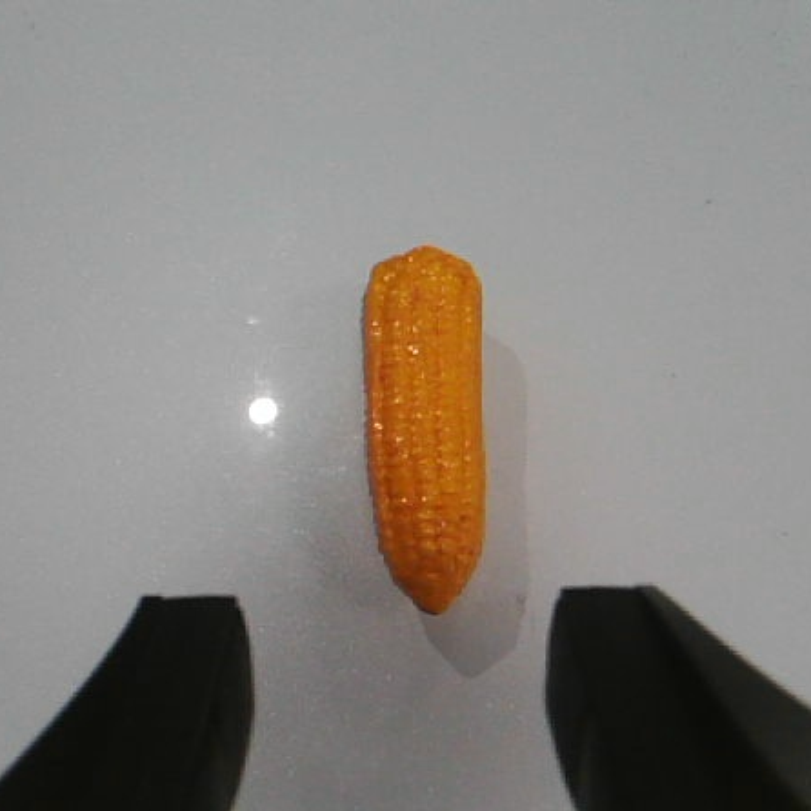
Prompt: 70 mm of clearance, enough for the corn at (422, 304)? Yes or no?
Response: yes

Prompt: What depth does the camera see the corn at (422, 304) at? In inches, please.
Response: 12.7 in

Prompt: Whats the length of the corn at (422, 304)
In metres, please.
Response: 0.134 m

